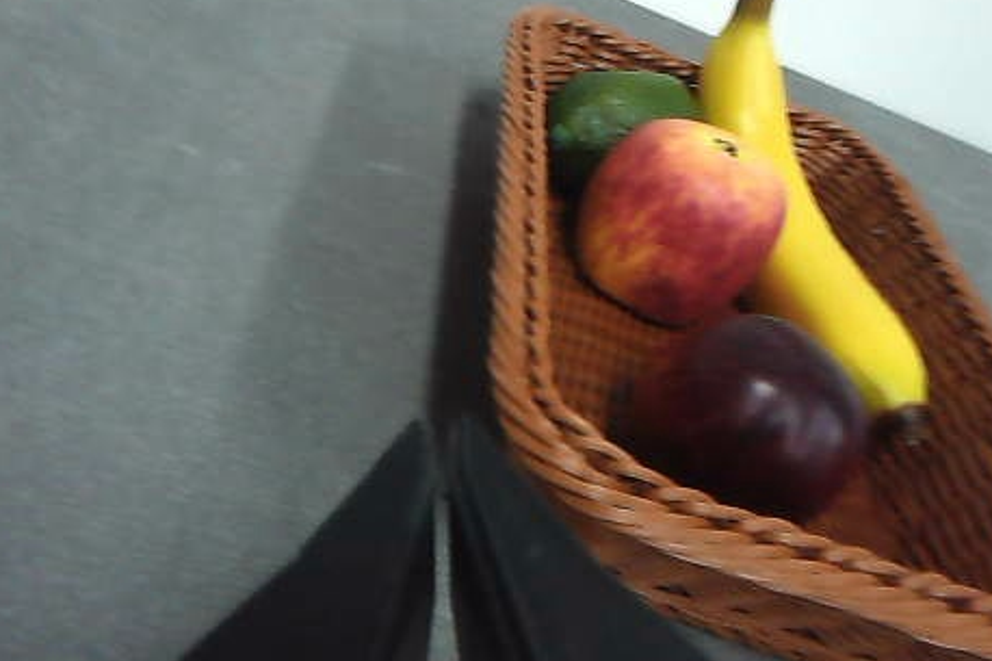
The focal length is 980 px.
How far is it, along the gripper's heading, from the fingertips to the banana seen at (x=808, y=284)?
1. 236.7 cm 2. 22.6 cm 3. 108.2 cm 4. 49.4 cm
2
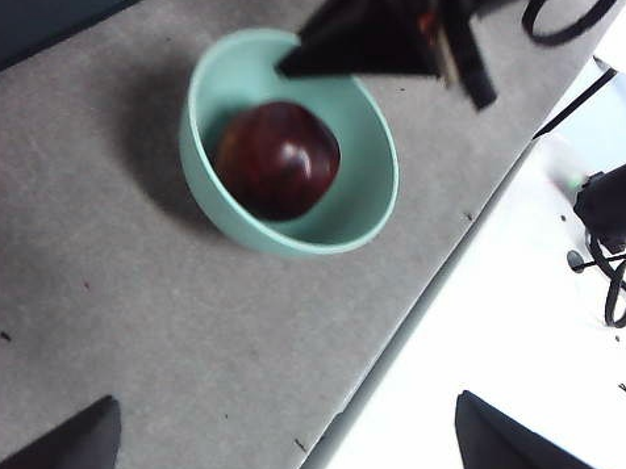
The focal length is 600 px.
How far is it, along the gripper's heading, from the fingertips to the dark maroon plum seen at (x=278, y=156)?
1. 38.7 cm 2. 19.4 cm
2
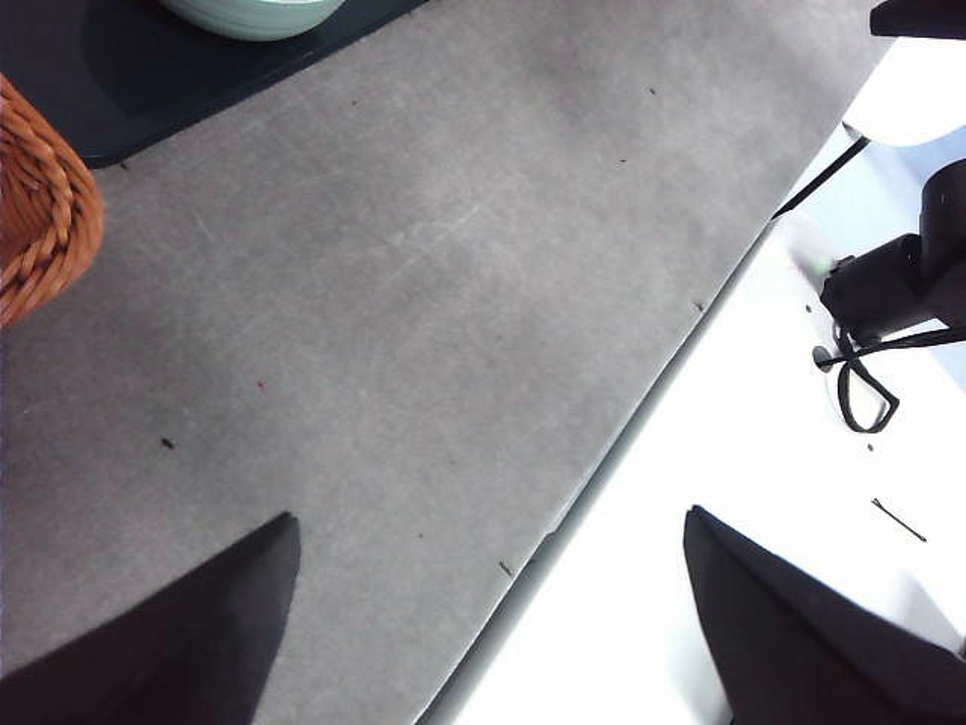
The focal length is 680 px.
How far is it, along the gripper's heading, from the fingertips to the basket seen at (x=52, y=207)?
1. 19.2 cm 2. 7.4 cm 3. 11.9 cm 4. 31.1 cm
3
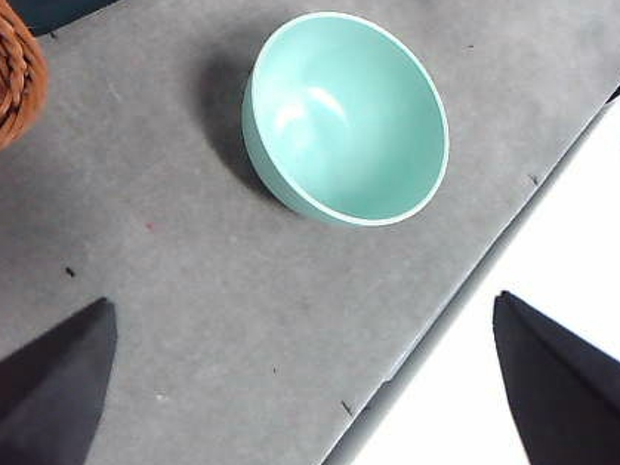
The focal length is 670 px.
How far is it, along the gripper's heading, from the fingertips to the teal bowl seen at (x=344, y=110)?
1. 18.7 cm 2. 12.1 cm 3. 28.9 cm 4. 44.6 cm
3
